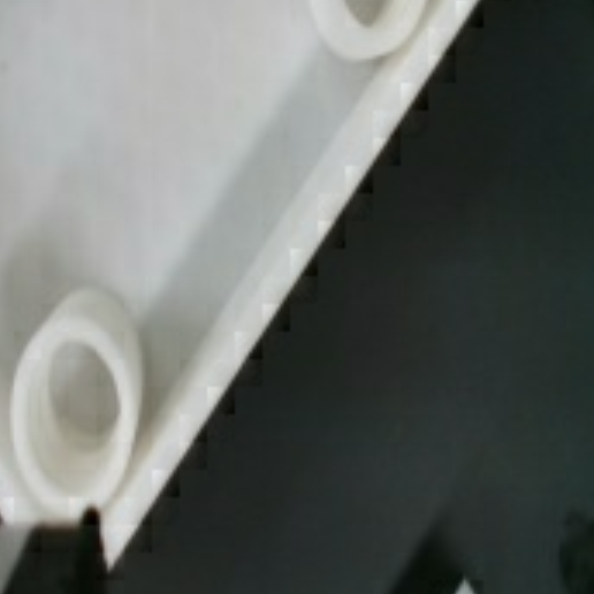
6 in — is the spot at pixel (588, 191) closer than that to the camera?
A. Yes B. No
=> B. No
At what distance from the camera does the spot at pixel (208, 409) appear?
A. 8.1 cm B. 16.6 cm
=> B. 16.6 cm
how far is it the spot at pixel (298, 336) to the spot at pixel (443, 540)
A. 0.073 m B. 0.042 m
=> A. 0.073 m
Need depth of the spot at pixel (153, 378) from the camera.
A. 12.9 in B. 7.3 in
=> B. 7.3 in
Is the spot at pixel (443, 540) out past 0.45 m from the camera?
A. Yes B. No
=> B. No
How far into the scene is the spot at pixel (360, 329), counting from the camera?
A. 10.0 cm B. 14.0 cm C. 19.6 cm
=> C. 19.6 cm
